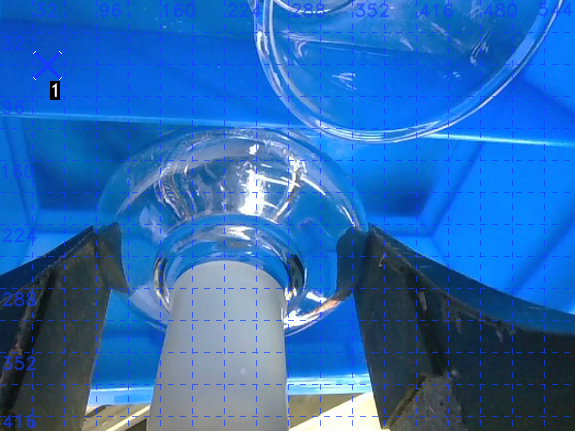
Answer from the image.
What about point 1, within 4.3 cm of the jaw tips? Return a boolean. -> false
